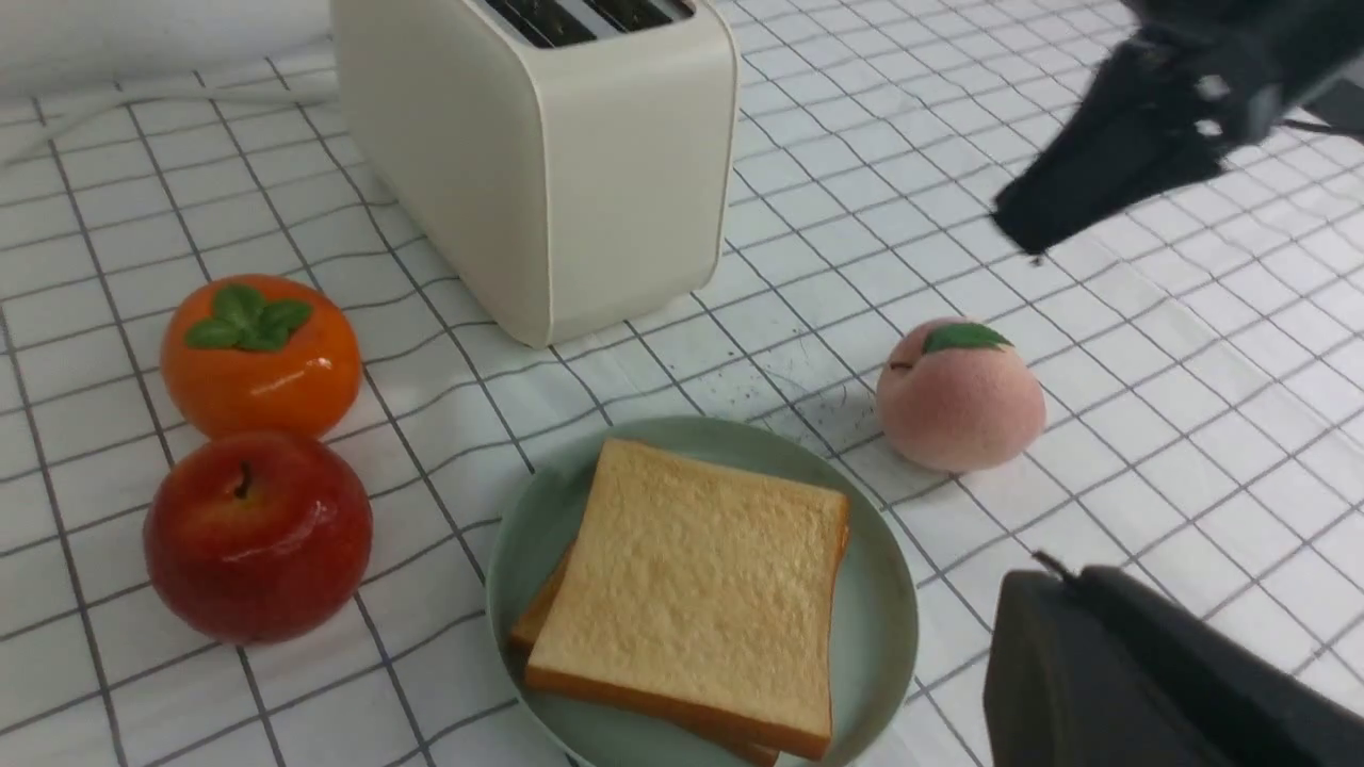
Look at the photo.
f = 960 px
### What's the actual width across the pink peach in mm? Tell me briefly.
Around 71 millimeters, I'd say.

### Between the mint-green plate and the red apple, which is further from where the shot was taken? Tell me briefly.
The mint-green plate is deeper.

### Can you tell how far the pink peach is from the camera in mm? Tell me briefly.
It's about 433 millimeters away.

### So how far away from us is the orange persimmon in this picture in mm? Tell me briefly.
The camera is 405 millimeters from the orange persimmon.

